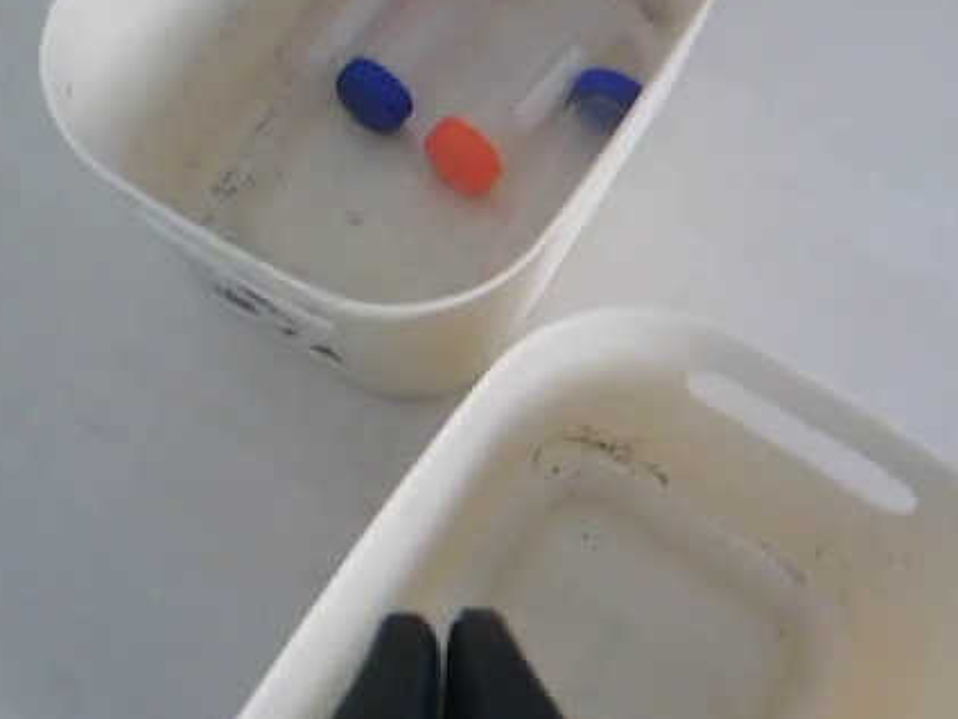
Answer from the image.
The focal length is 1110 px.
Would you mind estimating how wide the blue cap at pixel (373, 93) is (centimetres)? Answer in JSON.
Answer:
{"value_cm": 3.6}
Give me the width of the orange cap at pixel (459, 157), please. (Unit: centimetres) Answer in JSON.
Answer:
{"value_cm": 3.6}
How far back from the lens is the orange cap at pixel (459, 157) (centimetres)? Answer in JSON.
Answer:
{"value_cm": 47.6}
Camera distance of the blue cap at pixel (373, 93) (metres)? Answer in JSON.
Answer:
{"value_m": 0.484}
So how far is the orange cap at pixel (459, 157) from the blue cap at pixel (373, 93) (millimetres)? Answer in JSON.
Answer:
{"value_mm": 48}
